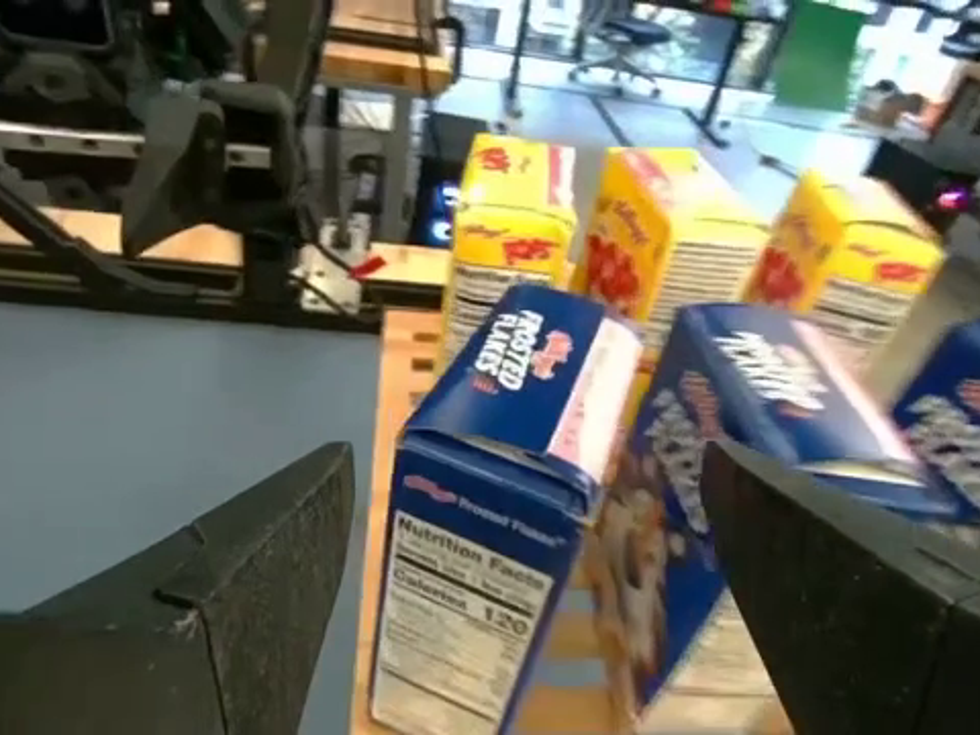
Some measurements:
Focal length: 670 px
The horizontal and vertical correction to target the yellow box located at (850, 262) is 0.137 m right and 0.001 m up.
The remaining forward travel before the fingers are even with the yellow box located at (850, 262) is 0.167 m.
